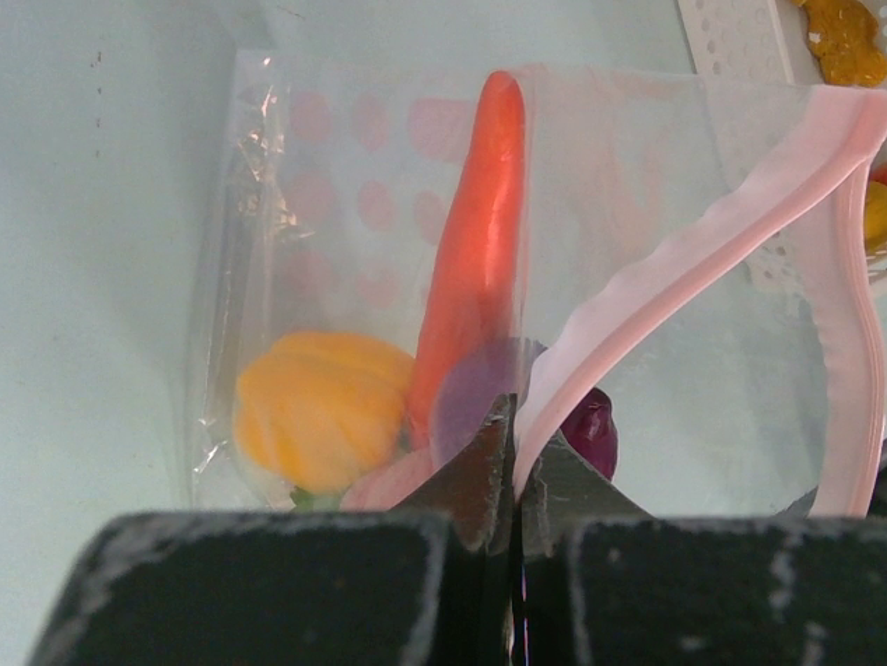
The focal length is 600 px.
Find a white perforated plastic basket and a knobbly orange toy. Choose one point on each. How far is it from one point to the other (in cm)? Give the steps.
White perforated plastic basket: at (747, 28), depth ≈ 38.2 cm
Knobbly orange toy: at (315, 420), depth ≈ 29.3 cm
Difference in the image plane ≈ 34.0 cm
Depth difference = 38.2 − 29.3 = 8.9 cm
Straight-line distance = √(difference in the image plane² + depth difference²) = √(34.0² + 8.9²) = 35.1 cm
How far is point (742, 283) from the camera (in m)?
0.459
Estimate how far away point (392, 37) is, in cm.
34.4
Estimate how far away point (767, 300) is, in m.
0.470
